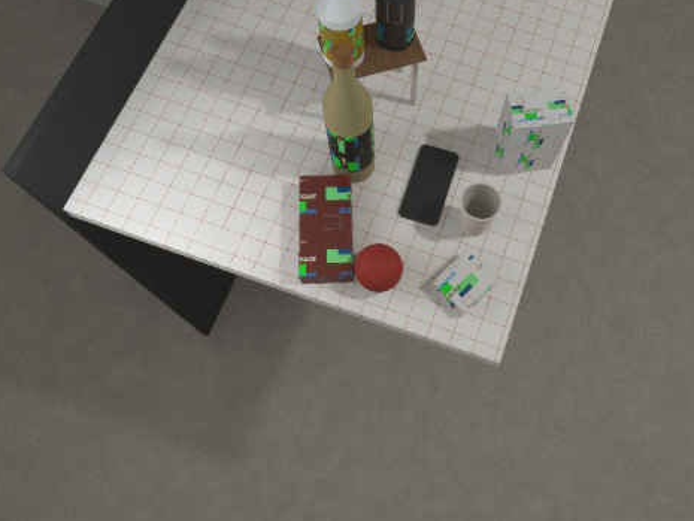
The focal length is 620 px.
Measured from the camera, the closer of point [449, 156] and the bottle at [341, 17] is the bottle at [341, 17].
The nearer to the camera, of point [555, 233] and the box at [464, 282], is the box at [464, 282].
The Euclidean distance from the box at [464, 282] to point [375, 51] measures 41 centimetres.
By my estimate, point [363, 330] is 193 centimetres from the camera.
Point [441, 290] sits 99 centimetres from the camera.
The camera sees point [379, 136] at a depth of 113 centimetres.
